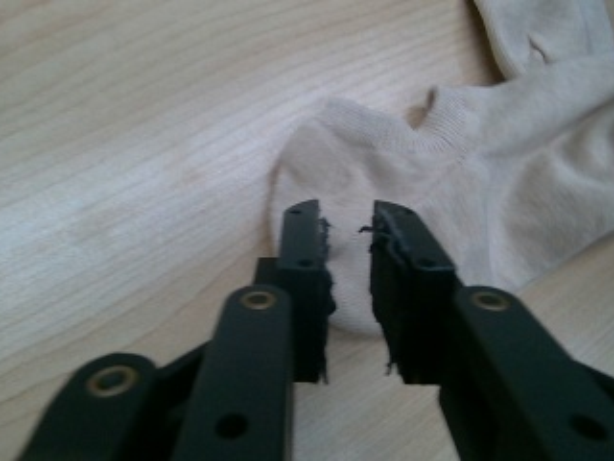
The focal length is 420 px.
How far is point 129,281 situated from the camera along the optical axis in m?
0.120

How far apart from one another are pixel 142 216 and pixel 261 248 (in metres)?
0.037

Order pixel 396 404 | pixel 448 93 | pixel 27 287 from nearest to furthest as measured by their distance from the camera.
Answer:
pixel 27 287, pixel 396 404, pixel 448 93

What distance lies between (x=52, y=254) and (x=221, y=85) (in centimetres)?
7.4

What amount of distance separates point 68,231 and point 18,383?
0.136ft

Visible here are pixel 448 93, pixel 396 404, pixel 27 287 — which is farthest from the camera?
pixel 448 93

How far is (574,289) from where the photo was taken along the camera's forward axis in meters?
0.163

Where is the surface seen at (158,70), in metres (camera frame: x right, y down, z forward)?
(-0.049, -0.053, 0.136)

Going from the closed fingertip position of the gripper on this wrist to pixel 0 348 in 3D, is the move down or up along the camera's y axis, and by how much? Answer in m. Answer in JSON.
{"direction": "down", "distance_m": 0.023}

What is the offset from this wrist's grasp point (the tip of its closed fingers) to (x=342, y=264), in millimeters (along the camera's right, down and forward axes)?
(1, 2, 11)

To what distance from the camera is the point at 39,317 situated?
4.38 inches

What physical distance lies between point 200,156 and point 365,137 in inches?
2.12

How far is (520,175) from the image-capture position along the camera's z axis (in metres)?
0.165

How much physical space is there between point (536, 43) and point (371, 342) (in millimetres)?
155

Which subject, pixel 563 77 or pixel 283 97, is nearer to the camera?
pixel 283 97

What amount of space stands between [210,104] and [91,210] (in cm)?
5.0

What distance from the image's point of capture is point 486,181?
152 millimetres

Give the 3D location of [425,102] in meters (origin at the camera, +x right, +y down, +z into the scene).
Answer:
(0.046, -0.050, 0.163)

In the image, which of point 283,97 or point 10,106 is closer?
point 10,106

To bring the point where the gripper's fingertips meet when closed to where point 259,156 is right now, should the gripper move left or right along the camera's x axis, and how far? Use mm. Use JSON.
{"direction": "left", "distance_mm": 25}

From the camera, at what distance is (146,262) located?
0.400 feet

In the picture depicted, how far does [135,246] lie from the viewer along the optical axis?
122 mm

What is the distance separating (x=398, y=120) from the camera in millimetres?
144

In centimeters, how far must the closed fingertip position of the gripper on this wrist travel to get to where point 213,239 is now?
4.1

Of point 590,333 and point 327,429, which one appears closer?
point 327,429

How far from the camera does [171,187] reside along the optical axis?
0.129 metres

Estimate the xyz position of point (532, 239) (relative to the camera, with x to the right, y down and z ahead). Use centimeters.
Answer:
(8.6, 0.3, 15.9)
